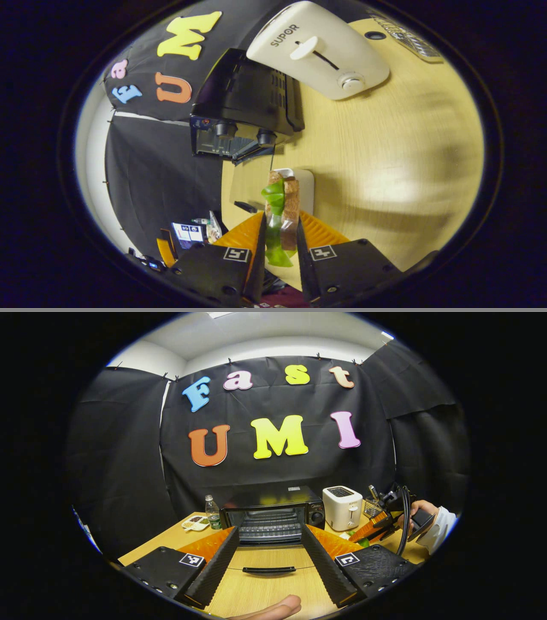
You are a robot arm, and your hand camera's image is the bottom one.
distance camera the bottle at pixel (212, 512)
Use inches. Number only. 18.0
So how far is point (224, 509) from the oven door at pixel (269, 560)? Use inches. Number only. 9.2
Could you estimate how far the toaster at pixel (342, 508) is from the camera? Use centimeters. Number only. 40.8
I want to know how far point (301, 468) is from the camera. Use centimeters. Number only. 79.6
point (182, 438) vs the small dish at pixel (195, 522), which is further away point (182, 438)
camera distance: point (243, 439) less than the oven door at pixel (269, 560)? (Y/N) N.
